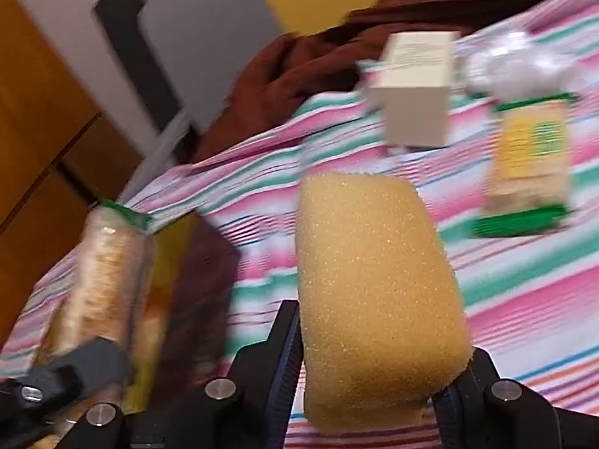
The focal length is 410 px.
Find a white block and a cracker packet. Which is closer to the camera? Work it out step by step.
White block: pixel (412, 84), depth: about 25.9 cm
Cracker packet: pixel (529, 179), depth: about 19.8 cm
Depths: 19.8 < 25.9
Closer to the camera: cracker packet
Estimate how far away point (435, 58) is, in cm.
27.9
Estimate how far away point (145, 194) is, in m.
0.581
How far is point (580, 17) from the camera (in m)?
0.319
